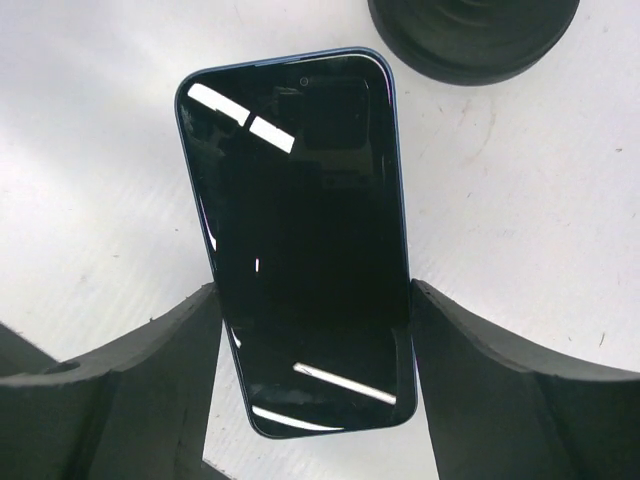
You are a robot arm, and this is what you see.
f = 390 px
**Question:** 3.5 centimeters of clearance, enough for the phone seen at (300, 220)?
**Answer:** No

